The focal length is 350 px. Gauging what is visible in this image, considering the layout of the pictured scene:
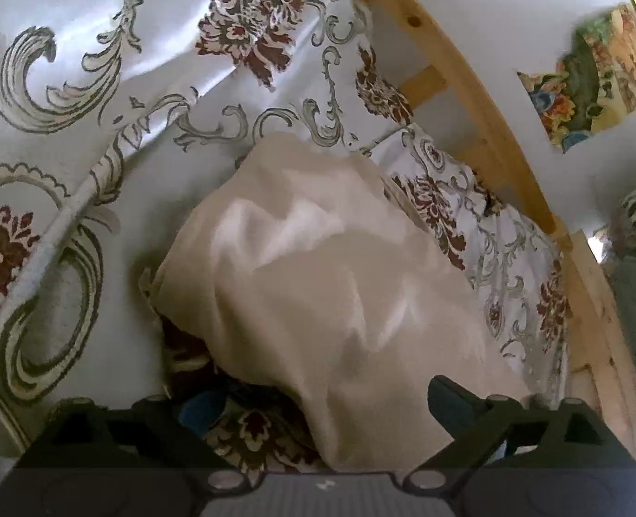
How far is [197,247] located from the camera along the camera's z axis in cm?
12.7

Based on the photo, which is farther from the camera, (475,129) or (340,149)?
(475,129)

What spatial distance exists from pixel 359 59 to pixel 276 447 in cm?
49.4

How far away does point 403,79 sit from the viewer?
540mm

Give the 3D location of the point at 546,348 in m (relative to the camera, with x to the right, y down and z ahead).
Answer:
(0.450, 0.166, 0.555)

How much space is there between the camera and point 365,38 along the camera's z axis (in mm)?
454

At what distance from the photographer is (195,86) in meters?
0.191

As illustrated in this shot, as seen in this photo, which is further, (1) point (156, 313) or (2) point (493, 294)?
(2) point (493, 294)

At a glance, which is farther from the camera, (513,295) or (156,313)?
(513,295)

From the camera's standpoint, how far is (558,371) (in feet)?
1.808

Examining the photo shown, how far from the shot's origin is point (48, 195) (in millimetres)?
114

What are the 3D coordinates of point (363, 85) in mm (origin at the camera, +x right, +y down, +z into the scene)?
(65, -258, 464)

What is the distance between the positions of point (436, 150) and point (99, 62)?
54.5cm

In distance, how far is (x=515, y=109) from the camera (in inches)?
23.39

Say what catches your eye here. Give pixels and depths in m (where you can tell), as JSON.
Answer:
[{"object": "torn colourful poster", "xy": [588, 76]}, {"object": "floral bedspread", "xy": [44, 159], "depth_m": 0.114}, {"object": "cream garment", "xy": [323, 289]}, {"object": "wooden bed rail", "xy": [486, 126], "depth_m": 0.574}]

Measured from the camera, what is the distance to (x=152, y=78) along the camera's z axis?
17.4 cm

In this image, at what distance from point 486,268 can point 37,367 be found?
1.832ft

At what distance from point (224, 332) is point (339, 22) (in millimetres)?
451
